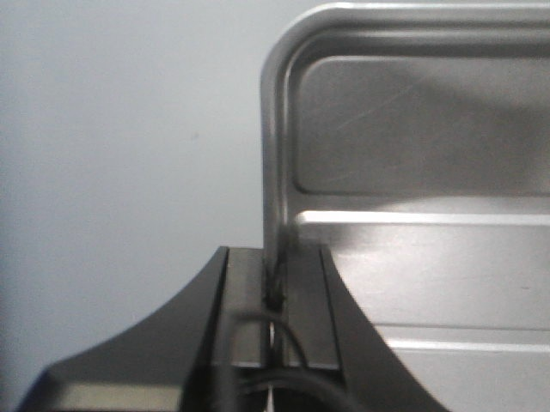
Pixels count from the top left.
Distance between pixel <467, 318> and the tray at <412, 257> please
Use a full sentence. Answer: distance from pixel <467, 318> to the tray at <412, 257> is roughly 3 cm
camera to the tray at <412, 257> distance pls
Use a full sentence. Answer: Seen from the camera, the tray at <412, 257> lies at a depth of 14 cm.
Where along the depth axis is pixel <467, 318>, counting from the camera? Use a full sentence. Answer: The scene depth at pixel <467, 318> is 15 cm.
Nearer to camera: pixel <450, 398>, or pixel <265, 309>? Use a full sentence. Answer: Checking pixel <450, 398> against pixel <265, 309>, the one with less depth is pixel <265, 309>.
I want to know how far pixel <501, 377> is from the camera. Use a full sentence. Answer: In this image, the depth of pixel <501, 377> is roughly 15 cm.
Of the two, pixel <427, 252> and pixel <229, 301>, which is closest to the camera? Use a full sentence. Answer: In this photo, of pixel <427, 252> and pixel <229, 301>, the one closer to the camera is pixel <229, 301>.
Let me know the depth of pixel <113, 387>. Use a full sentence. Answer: The distance from the camera to pixel <113, 387> is 6 cm.
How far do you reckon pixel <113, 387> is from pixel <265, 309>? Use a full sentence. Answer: The estimated distance from pixel <265, 309> to pixel <113, 387> is 5 cm.
